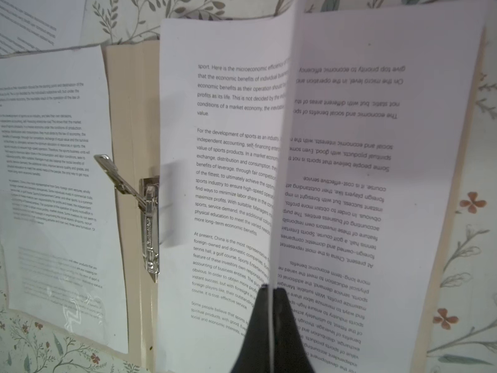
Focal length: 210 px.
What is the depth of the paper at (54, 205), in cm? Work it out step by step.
Actual span: about 30.0 cm
Edges: (39, 53), (68, 330)
Span in pixels = sqrt((68 - 39)^2 + (330 - 53)^2) = 279 px
Depth = focal length * actual span / span in pixels = 210 * 30.0 / 279 = 22.6 cm
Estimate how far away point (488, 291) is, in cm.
13.2
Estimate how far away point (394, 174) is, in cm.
13.7
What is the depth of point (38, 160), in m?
0.236
